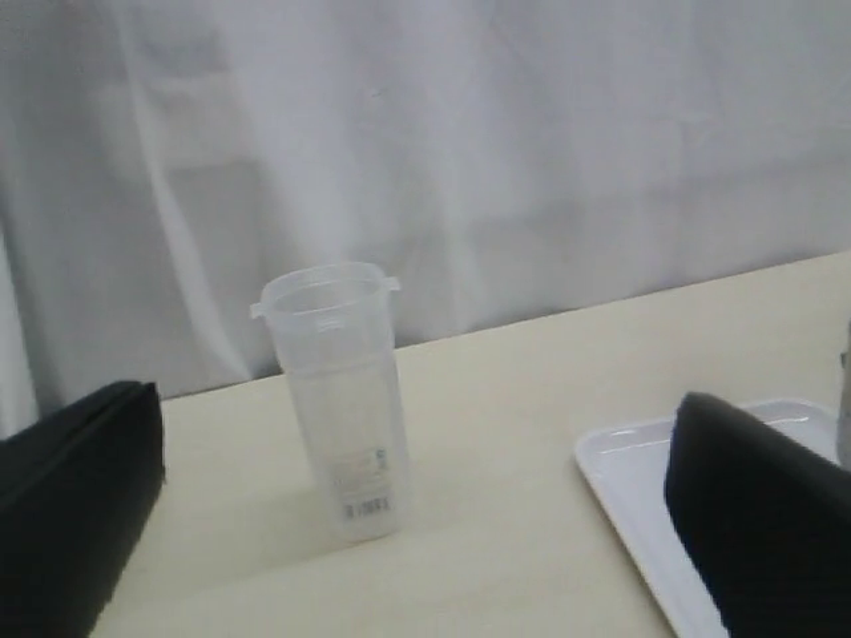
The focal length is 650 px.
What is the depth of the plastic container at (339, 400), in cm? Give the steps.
Actual span ≈ 17.2 cm
Opposite edges: (323, 266), (337, 530)
Span in the image = √((337 - 323)² + (530 - 266)²) = 264 px
Distance = focal length × actual span / span in the image = 650 × 17.2 / 264 = 42.3 cm
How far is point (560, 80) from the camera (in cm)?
62.8
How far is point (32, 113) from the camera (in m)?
0.534
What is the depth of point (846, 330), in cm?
59.8
